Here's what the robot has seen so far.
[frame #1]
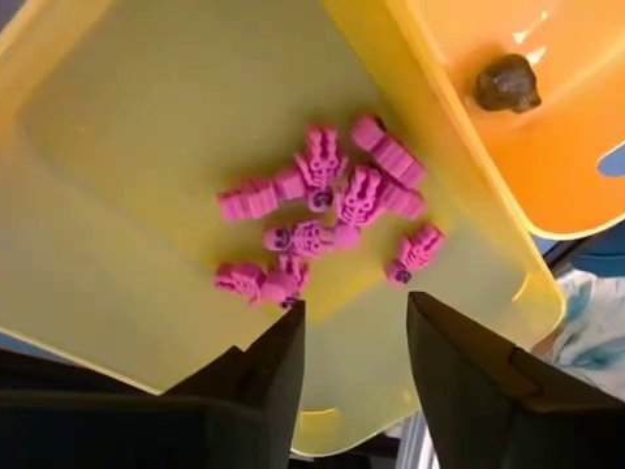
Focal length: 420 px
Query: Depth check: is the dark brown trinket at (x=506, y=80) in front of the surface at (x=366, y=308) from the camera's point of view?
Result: yes
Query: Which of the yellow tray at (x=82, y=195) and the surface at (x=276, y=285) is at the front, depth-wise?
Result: the yellow tray at (x=82, y=195)
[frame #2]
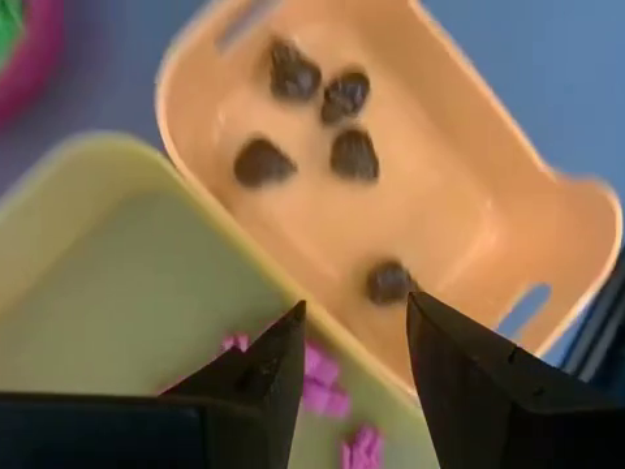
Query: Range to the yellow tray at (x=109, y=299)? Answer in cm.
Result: 17.2 centimetres
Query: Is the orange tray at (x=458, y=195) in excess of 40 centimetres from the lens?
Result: no
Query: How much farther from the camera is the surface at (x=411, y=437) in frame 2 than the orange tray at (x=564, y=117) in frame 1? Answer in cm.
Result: 3.0 centimetres
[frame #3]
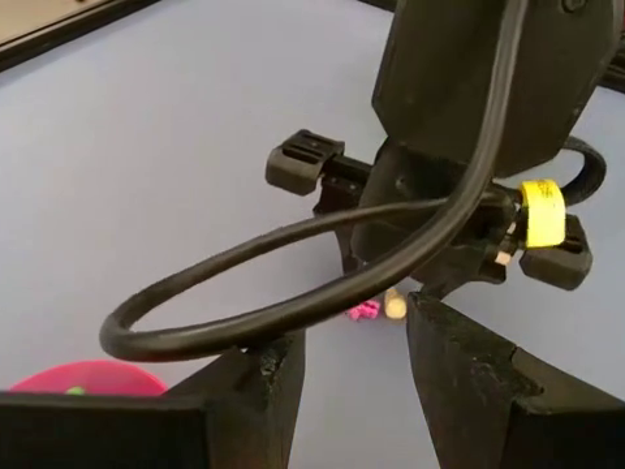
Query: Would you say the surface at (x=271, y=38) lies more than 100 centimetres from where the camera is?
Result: no
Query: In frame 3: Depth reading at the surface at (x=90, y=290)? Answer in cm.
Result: 29.0 centimetres
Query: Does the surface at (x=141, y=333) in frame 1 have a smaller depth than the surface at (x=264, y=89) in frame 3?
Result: yes
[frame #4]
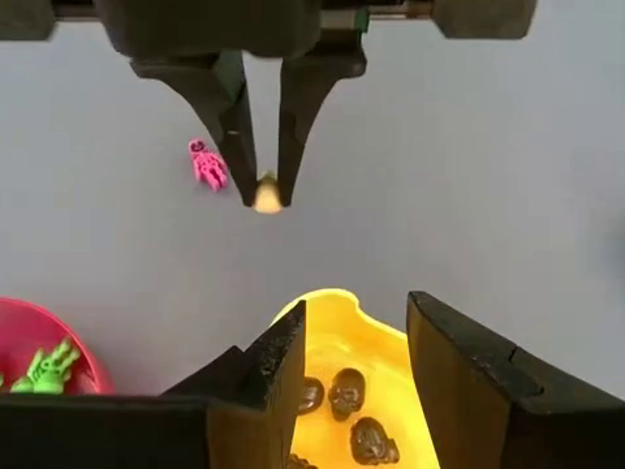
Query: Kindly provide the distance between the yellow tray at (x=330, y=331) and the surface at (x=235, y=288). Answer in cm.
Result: 6.2 centimetres
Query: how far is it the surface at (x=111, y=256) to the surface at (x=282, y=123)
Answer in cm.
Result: 13.9 centimetres
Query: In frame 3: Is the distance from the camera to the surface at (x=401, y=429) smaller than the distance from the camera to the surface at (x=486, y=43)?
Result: no
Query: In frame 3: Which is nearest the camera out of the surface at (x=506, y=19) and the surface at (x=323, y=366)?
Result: the surface at (x=506, y=19)
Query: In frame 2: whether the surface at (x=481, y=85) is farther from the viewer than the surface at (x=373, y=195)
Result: no
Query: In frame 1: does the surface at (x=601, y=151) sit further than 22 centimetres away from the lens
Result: no
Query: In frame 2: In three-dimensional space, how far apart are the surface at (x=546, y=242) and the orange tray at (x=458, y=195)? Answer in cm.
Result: 4.4 centimetres
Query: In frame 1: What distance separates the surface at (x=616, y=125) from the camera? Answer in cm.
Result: 15.4 centimetres
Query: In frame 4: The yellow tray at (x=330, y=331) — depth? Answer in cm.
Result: 21.0 centimetres
